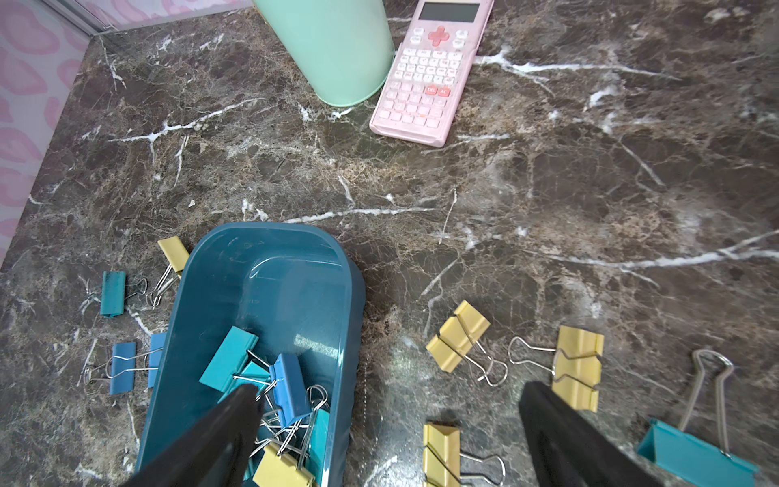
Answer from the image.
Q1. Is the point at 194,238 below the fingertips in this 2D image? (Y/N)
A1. N.

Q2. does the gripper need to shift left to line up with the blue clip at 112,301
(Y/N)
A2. Y

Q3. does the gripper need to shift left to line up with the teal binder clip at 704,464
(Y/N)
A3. N

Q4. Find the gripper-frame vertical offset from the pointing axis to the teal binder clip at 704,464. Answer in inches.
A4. Move 3.9 inches down.

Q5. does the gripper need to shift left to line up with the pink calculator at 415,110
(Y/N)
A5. N

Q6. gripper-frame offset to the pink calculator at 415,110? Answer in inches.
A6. Shift 1.0 inches right, 3.1 inches up and 9.2 inches forward.

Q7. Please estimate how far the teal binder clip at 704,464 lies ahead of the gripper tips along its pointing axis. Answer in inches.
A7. 1.3 inches in the pointing direction.

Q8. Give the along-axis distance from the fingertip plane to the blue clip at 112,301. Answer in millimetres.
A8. 203 millimetres forward.

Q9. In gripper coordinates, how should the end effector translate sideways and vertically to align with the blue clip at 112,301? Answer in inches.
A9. To center the blue clip at 112,301 on the tool axis, the gripper moves 13.3 inches left and 4.7 inches down.

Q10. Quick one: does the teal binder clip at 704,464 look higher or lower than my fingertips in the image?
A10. In the image, the teal binder clip at 704,464 appears lower than the fingertips.

